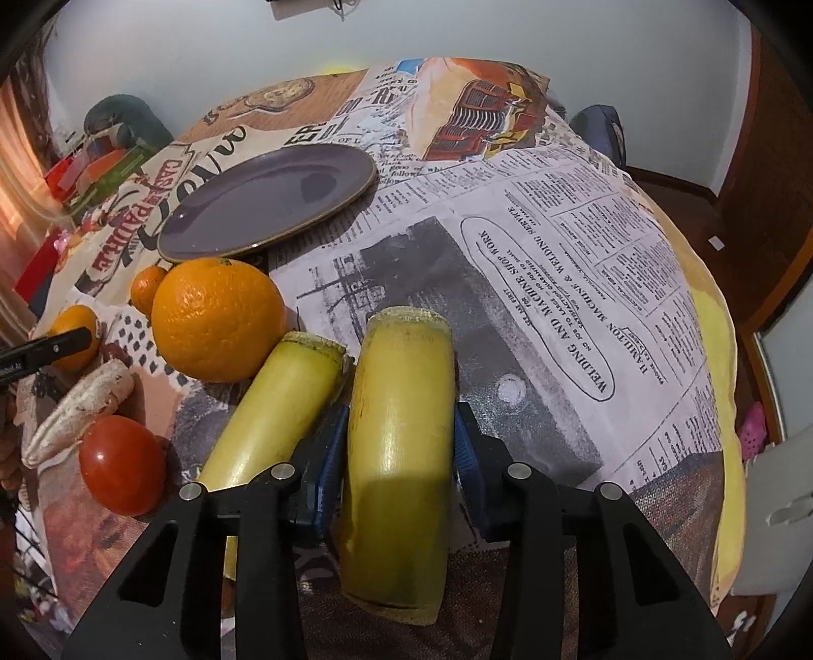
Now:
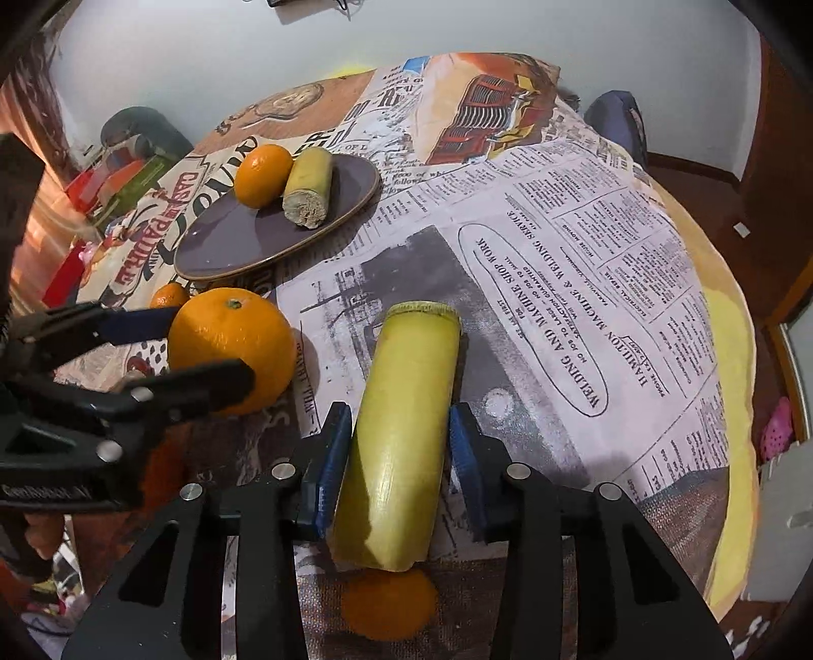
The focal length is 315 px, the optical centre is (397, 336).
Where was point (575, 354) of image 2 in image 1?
[580, 342]
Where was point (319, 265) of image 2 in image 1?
[316, 250]
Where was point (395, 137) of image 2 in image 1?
[390, 132]
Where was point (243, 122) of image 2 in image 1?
[232, 112]
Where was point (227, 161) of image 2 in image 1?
[214, 149]
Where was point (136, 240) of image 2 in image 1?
[116, 226]
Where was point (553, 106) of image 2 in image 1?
[544, 114]
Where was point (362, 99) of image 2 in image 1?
[354, 96]
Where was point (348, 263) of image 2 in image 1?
[346, 249]
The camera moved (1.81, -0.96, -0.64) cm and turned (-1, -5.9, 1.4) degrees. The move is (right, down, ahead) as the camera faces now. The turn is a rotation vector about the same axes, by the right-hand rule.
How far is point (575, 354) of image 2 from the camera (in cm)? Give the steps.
Same point in image 1: (580, 342)
Lens distortion: too large to triangulate
Depth ≈ 12.7 cm
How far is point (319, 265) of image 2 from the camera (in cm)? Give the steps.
Same point in image 1: (316, 250)
Lens distortion: small
With the camera's turn undone = (316, 250) rotated by (1, 5.9, -1.4) degrees = (347, 248)
Disparity in x = 347 − 319 = 28 px
Pixels from centre = 347 − 397 = -50 px
Depth = (focal length × move right − pixels from centre × move ahead) ÷ disparity = (315 × 1.81 − (-50) × (-0.64)) ÷ 28 = (570.15 − 32) ÷ 28 = 538.15 ÷ 28 = 19.2 cm
